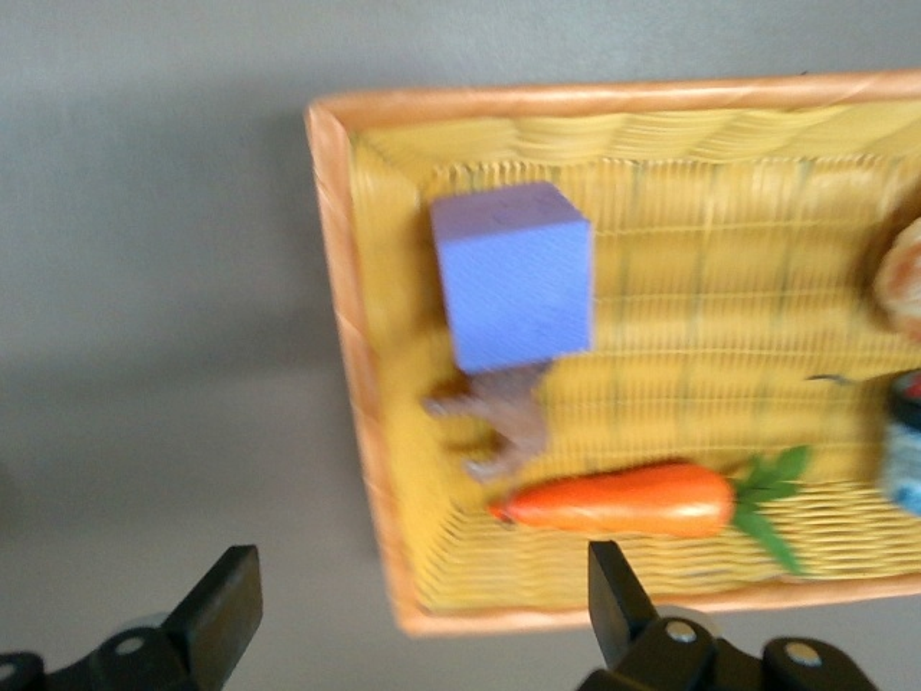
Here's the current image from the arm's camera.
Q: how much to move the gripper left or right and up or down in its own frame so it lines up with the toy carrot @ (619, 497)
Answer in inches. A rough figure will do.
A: 4 in right / 2 in down
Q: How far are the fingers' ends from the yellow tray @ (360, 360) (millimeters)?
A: 98 mm
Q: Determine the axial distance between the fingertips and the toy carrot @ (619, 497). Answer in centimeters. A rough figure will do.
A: 17 cm
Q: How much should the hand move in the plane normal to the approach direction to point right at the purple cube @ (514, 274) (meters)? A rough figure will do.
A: 0.03 m right / 0.08 m up
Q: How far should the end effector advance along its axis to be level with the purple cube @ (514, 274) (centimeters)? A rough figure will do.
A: 7 cm
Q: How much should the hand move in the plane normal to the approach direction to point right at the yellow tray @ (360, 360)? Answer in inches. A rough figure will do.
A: 1 in left / 2 in up
